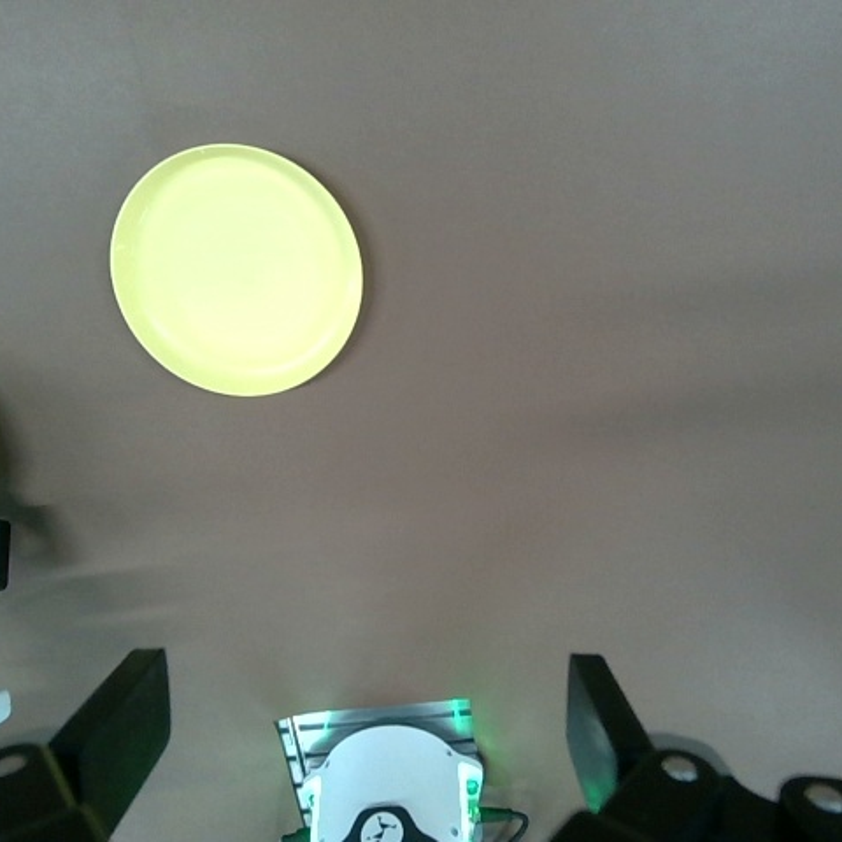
Q1. In this image, is the yellow plate narrower than 40 cm?
(A) No
(B) Yes
A1. B

Q2. How far is the yellow plate from where the picture was taken?
(A) 84.4 cm
(B) 50.3 cm
A2. B

